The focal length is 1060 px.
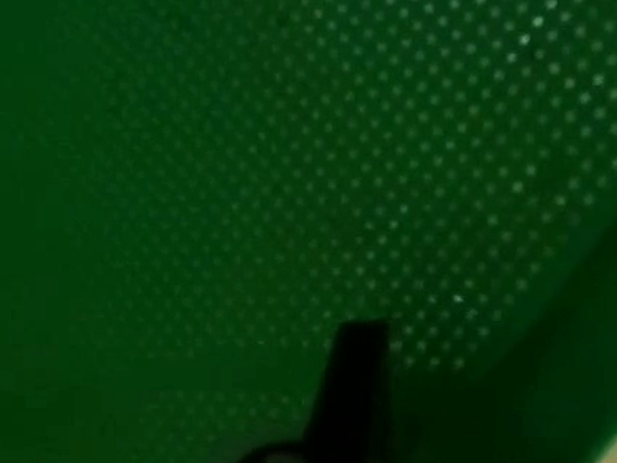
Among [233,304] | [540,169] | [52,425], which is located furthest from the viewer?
[52,425]

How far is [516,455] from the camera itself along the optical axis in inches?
5.66

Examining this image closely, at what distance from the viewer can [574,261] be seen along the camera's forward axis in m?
0.140

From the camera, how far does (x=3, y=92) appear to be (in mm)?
202

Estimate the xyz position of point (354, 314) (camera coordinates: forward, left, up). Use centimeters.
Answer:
(16.2, -0.7, -1.3)

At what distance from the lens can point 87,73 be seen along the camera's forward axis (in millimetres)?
189

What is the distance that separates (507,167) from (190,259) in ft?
0.193

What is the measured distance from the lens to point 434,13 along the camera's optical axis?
15.0 cm

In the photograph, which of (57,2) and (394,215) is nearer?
(394,215)

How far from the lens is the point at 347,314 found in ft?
0.533

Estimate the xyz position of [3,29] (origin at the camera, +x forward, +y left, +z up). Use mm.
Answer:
(200, 53, 36)

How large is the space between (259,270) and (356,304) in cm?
1.8

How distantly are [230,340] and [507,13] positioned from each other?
0.228ft

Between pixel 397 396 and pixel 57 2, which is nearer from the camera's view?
pixel 397 396

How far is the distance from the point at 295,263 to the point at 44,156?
5.6cm

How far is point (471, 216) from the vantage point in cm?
14.9

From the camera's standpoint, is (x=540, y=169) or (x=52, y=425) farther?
(x=52, y=425)

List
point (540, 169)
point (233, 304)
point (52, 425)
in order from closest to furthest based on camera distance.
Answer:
1. point (540, 169)
2. point (233, 304)
3. point (52, 425)

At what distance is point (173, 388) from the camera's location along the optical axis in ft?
0.602

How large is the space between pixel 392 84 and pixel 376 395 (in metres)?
0.046

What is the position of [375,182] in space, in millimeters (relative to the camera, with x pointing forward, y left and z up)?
(158, -10, 7)

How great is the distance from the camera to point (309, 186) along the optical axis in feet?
0.540

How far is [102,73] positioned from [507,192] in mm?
77
